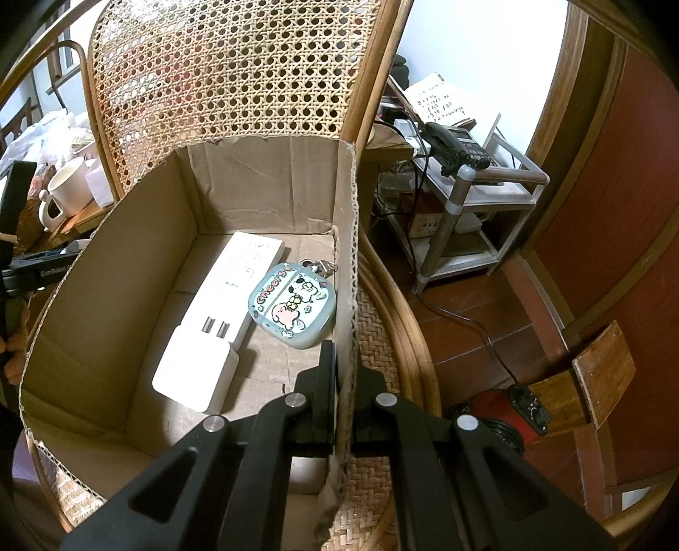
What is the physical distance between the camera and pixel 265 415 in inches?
2.87

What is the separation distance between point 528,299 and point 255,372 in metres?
0.967

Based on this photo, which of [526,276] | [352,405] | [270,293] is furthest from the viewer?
[526,276]

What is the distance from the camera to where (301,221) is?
0.811 ft

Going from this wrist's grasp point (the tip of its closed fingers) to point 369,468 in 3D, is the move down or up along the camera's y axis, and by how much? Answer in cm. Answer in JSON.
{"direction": "down", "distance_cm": 8.7}

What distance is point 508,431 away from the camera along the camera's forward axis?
0.339 meters

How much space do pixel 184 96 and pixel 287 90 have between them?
120 millimetres

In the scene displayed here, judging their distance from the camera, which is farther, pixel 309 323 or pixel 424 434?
pixel 309 323

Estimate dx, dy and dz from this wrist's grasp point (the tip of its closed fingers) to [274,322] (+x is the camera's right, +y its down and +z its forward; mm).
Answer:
(-44, -9, 45)

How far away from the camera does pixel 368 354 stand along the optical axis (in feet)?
0.637

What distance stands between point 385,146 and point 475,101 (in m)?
0.496

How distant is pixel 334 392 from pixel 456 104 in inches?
33.56

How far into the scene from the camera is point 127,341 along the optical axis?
0.145 metres

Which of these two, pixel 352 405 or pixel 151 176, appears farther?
pixel 151 176

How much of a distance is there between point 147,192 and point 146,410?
0.554 feet

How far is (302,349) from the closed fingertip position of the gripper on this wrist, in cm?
6.3

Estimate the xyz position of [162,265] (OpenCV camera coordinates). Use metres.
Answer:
(-0.154, -0.014, 0.192)

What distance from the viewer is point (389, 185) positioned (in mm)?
808

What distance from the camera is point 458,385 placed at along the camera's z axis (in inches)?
23.89

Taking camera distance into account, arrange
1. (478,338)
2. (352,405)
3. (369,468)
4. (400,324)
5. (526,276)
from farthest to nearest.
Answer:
(526,276), (478,338), (400,324), (369,468), (352,405)

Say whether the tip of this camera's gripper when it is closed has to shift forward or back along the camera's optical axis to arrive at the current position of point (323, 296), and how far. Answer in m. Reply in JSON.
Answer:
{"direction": "forward", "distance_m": 0.053}

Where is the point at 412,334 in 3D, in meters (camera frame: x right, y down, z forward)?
(0.060, 0.042, 0.201)

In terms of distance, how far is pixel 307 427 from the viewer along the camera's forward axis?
73 millimetres

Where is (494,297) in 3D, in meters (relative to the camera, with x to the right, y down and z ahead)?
(0.528, 0.052, 0.771)

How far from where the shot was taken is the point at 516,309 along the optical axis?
0.748 meters

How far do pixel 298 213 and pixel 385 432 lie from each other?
21.0 centimetres
